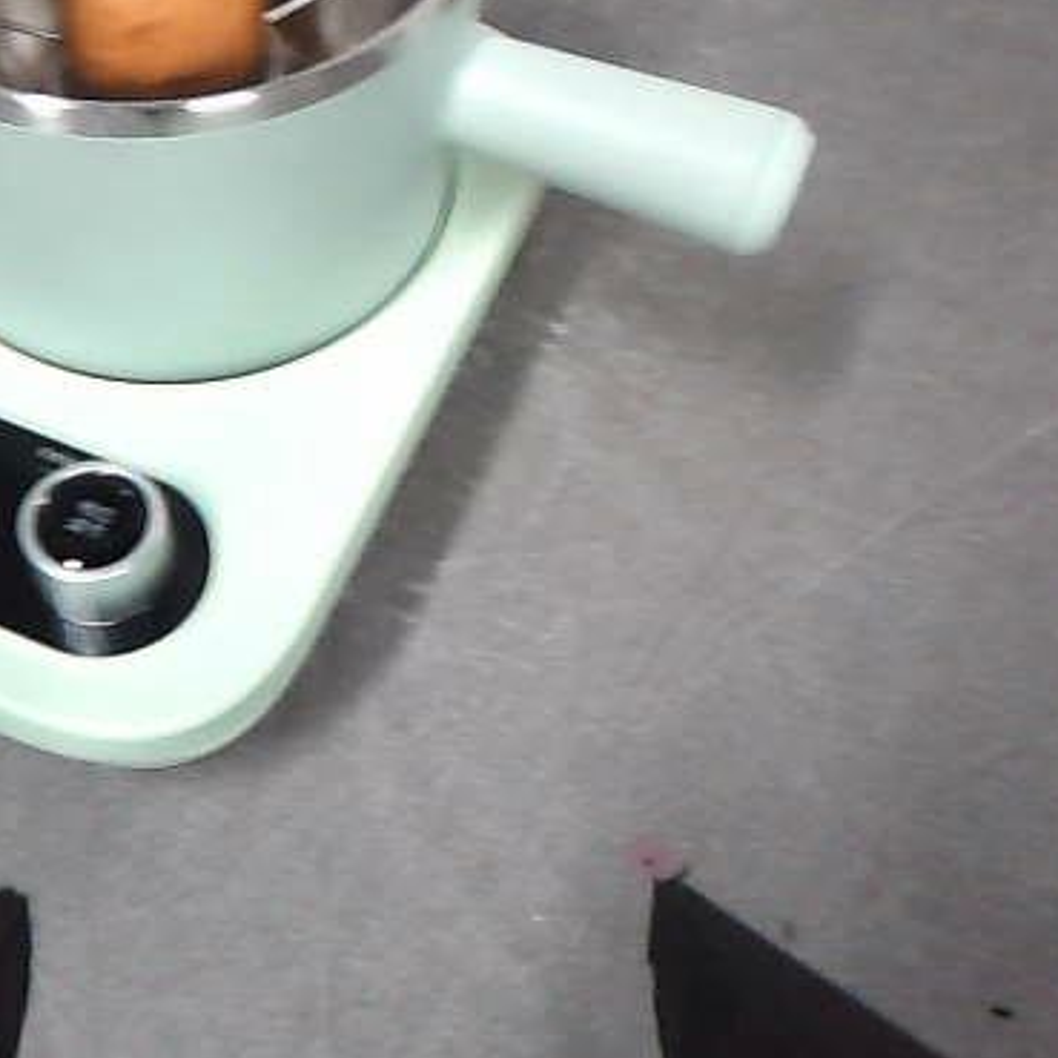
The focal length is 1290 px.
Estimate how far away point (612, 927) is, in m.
0.32
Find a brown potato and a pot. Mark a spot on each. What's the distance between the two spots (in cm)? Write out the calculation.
Brown potato: pixel (159, 7), depth ≈ 29.7 cm
Pot: pixel (196, 236), depth ≈ 28.8 cm
Gap in the image plane ≈ 5.6 cm
Depth gap = 29.7 − 28.8 = 0.9 cm
Distance = √(gap in the image plane² + depth gap²) = √(5.6² + 0.9²) = 5.7 cm
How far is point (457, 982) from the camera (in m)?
0.32
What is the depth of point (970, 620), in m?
0.36
